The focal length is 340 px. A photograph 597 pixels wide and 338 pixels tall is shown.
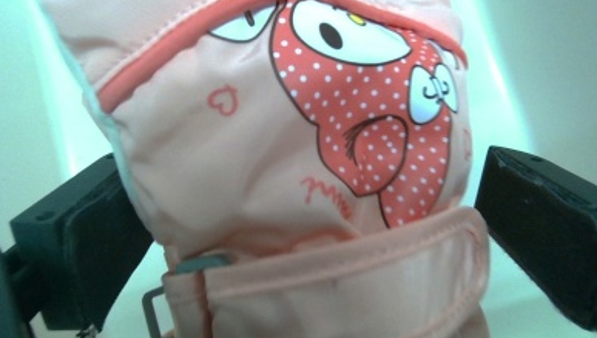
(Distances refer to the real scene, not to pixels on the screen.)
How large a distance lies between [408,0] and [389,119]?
0.112 feet

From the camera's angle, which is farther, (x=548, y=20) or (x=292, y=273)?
(x=548, y=20)

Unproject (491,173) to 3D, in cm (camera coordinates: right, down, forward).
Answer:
(5.0, 0.1, 8.6)

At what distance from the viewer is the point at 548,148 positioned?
0.15 m

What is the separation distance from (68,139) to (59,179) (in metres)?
0.02

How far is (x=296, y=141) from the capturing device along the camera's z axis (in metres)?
0.06

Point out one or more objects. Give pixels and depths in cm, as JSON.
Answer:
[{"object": "strap", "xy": [340, 266], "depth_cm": 4.9}, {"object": "little buckle", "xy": [151, 315], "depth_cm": 14.1}, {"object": "mitten", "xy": [278, 159], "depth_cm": 5.7}]

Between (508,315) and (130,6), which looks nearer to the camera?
(130,6)

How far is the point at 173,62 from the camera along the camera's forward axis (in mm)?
53

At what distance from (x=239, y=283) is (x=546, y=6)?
0.615 ft

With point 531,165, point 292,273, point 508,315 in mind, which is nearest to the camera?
point 292,273

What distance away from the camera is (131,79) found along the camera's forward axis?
1.80 inches

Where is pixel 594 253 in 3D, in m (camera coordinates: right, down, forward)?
(0.055, 0.016, 0.062)

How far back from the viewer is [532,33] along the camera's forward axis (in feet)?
0.50

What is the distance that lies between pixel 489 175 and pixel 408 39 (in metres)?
0.04

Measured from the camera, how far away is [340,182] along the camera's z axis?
60 millimetres

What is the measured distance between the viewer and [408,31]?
0.07 metres

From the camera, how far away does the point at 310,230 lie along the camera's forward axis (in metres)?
0.05
